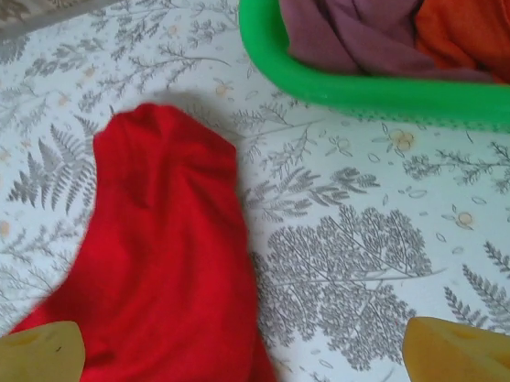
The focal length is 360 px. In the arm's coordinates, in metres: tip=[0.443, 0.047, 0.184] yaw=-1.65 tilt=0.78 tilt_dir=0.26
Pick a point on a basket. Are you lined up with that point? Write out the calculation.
Basket: pixel (493, 108)
Going straight down, the gripper lands at: (318, 315)
Error right in the image ~ 0.091 m
Error up in the image ~ 0.084 m
Image right, in the arm's axes = (cos(yaw), sin(yaw)) = (cos(-1.65), sin(-1.65)) = (-0.079, -0.997)
Image up, in the arm's axes = (-sin(yaw), cos(yaw)) = (0.997, -0.079)
Move = error right * image right + error up * image up = 0.091 * (-0.079, -0.997) + 0.084 * (0.997, -0.079) = (0.077, -0.097) m
Target = tip + move = (0.443, 0.047) + (0.077, -0.097) = (0.520, -0.050) m
Length of the move = sqrt(0.077**2 + (-0.097)**2) = 0.124 m
Lined up (within 0.02 m)? 0.124 >= 0.02, so no
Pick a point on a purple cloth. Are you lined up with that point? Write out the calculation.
Purple cloth: pixel (349, 27)
Going straight down, the gripper lands at: (318, 315)
Error right in the image ~ 0.040 m
Error up in the image ~ 0.156 m
Image right, in the arm's axes = (cos(yaw), sin(yaw)) = (cos(-1.65), sin(-1.65)) = (-0.079, -0.997)
Image up, in the arm's axes = (-sin(yaw), cos(yaw)) = (0.997, -0.079)
Move = error right * image right + error up * image up = 0.040 * (-0.079, -0.997) + 0.156 * (0.997, -0.079) = (0.152, -0.052) m
Target = tip + move = (0.443, 0.047) + (0.152, -0.052) = (0.595, -0.005) m
Length of the move = sqrt(0.152**2 + (-0.052)**2) = 0.161 m
Lined up (within 0.02 m)? 0.161 >= 0.02, so no
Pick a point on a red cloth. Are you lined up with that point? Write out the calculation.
Red cloth: pixel (157, 291)
Going straight down, the gripper lands at: (318, 315)
Error right in the image ~ -0.095 m
Error up in the image ~ 0.018 m
Image right, in the arm's axes = (cos(yaw), sin(yaw)) = (cos(-1.65), sin(-1.65)) = (-0.079, -0.997)
Image up, in the arm's axes = (-sin(yaw), cos(yaw)) = (0.997, -0.079)
Move = error right * image right + error up * image up = -0.095 * (-0.079, -0.997) + 0.018 * (0.997, -0.079) = (0.025, 0.093) m
Target = tip + move = (0.443, 0.047) + (0.025, 0.093) = (0.468, 0.140) m
Length of the move = sqrt(0.025**2 + 0.093**2) = 0.096 m
Lined up (within 0.02 m)? 0.096 >= 0.02, so no
